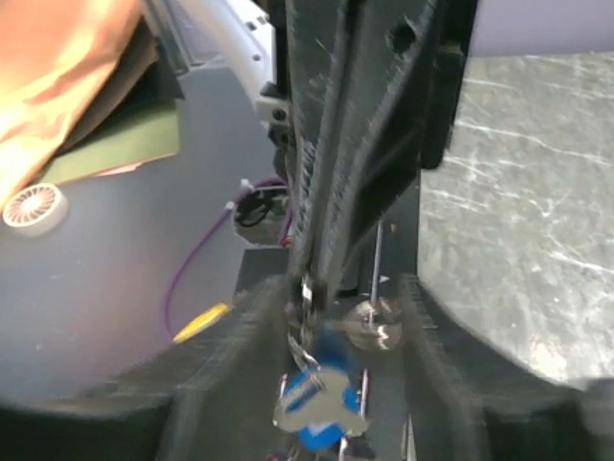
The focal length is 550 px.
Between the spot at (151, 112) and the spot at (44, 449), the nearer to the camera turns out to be the spot at (44, 449).
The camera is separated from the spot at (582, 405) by 32 millimetres.
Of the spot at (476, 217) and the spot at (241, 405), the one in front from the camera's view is the spot at (241, 405).
